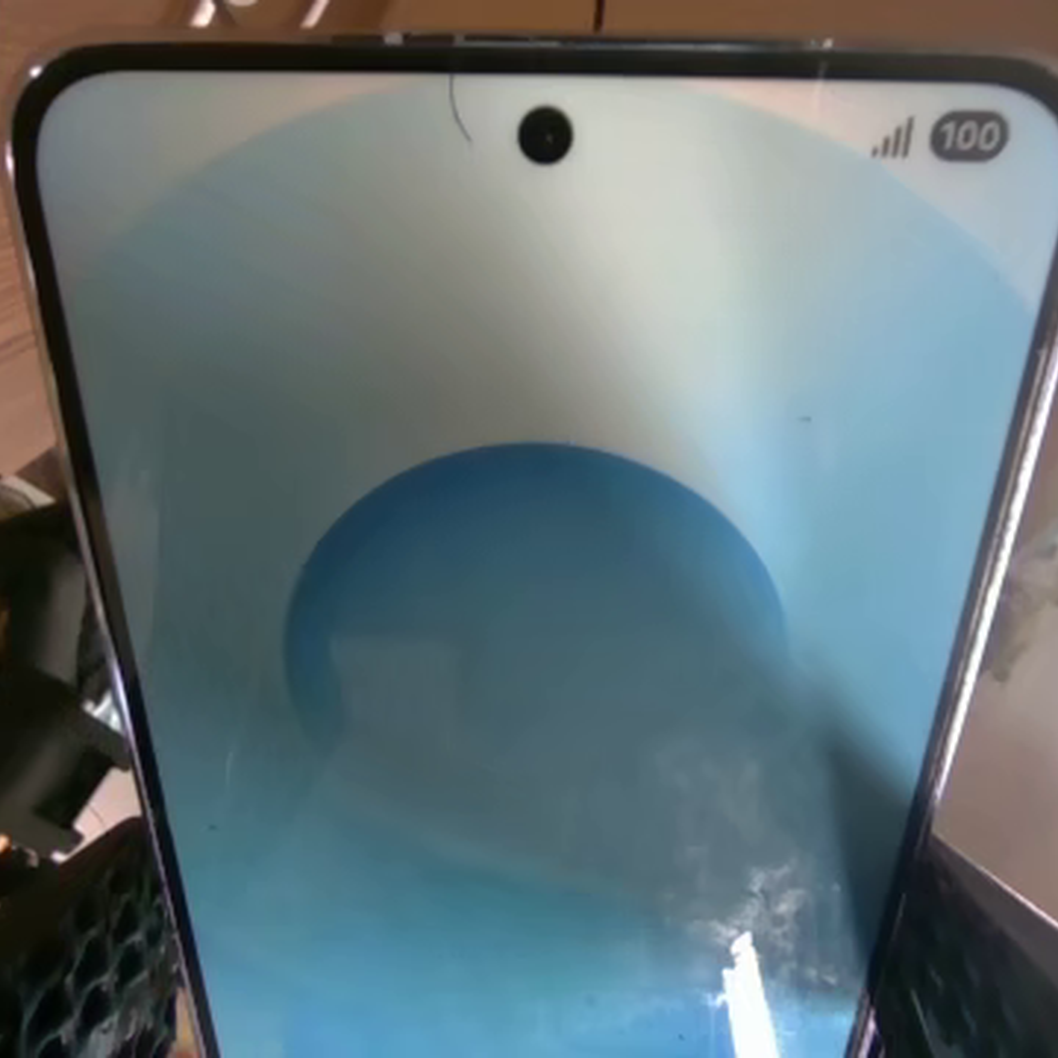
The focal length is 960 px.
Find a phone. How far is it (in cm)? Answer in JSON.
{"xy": [551, 327], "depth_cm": 6.6}
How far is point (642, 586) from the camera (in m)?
0.074
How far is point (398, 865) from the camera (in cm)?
8.6
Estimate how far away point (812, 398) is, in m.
0.067
